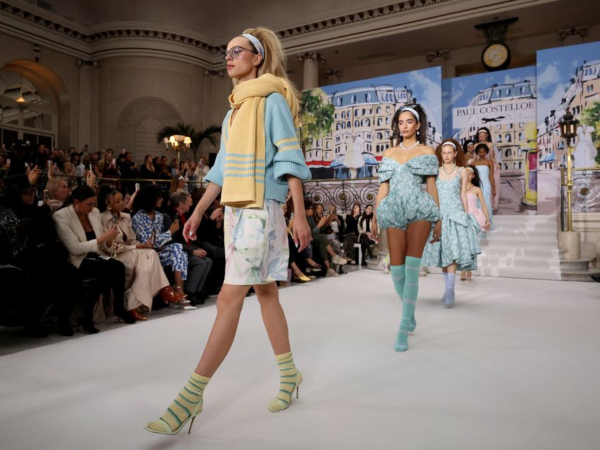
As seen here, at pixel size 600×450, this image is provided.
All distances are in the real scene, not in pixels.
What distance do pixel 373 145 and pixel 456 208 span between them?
8359 millimetres

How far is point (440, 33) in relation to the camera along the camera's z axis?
14422 millimetres

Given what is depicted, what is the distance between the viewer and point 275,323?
204cm

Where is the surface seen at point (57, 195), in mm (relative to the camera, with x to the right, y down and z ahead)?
(-2332, -281, 4494)

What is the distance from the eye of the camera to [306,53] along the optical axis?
51.0 ft

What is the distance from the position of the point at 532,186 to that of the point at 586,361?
1048 centimetres

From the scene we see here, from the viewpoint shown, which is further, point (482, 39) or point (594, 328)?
point (482, 39)

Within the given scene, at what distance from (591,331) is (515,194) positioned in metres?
10.3

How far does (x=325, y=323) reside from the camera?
3908 mm

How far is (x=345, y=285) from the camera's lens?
246 inches

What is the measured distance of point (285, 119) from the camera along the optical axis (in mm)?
1961

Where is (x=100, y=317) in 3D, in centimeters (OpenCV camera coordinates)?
(-168, 78, 396)

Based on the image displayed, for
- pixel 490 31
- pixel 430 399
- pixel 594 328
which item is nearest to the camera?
pixel 430 399

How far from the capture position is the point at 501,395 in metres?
2.27

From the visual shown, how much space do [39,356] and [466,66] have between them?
1606cm

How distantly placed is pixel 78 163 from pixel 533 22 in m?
13.1

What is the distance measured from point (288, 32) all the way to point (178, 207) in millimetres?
12155

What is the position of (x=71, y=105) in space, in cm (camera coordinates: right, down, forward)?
(-750, -394, 1535)

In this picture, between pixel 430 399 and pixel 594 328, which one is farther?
pixel 594 328

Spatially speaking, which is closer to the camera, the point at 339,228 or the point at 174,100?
the point at 339,228

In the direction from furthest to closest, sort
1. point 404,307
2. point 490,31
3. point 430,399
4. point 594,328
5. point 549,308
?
point 490,31 > point 549,308 > point 594,328 > point 404,307 > point 430,399

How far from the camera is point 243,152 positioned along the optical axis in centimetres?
191

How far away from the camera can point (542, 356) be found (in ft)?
9.72
